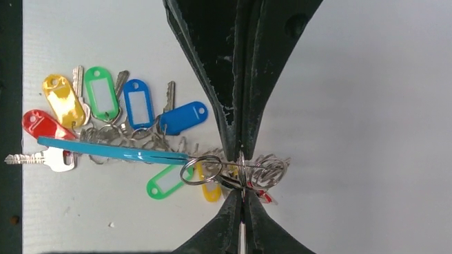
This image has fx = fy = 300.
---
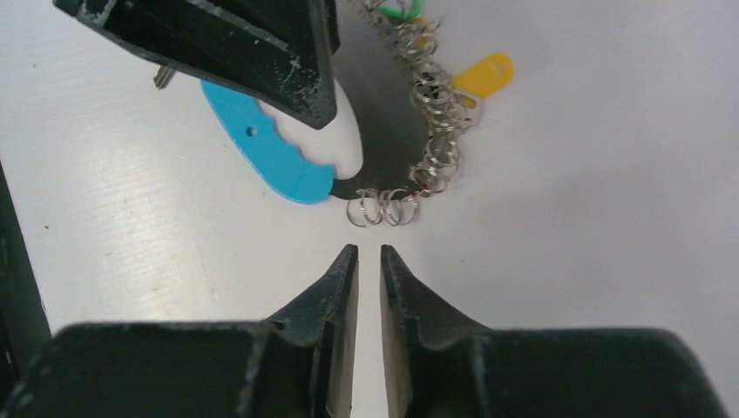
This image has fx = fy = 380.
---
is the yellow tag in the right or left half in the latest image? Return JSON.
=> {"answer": "right"}
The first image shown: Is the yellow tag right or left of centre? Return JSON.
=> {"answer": "left"}
